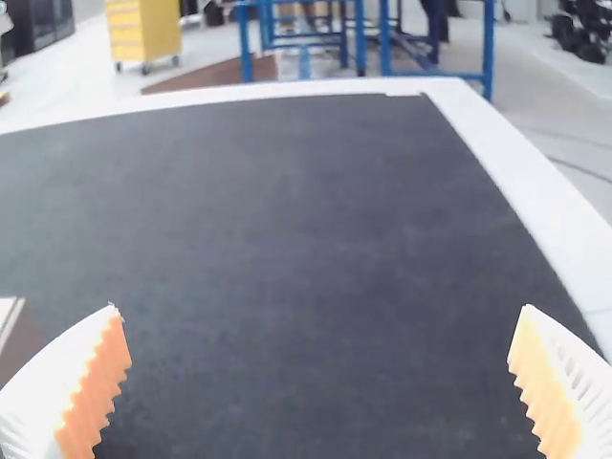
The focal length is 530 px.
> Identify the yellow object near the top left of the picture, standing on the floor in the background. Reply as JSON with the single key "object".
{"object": "wheeled cabinet"}
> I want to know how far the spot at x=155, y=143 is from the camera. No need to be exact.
777 mm
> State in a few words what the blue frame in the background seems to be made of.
Painted metal
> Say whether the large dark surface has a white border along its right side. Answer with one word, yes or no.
Yes
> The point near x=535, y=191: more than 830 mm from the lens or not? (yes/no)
no
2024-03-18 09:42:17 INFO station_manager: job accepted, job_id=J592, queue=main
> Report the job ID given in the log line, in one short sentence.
The job ID is J592.
